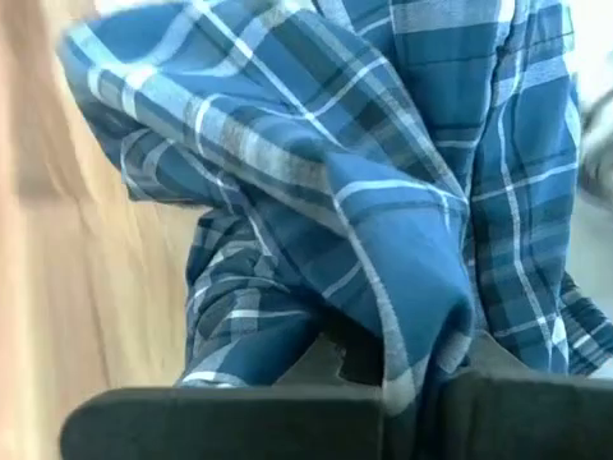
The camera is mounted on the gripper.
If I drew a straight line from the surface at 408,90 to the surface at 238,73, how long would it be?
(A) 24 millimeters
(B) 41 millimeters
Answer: B
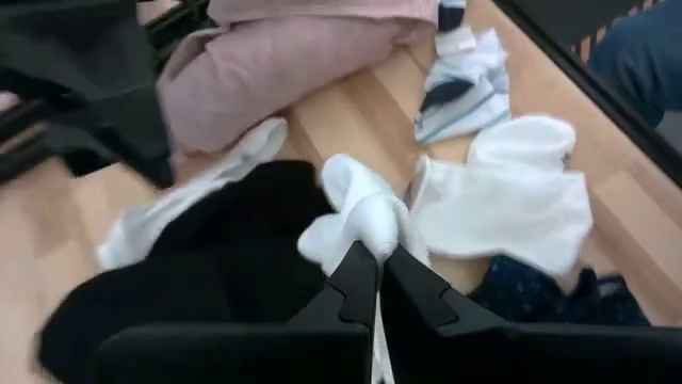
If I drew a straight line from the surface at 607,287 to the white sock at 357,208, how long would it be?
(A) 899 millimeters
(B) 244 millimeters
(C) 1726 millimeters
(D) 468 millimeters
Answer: B
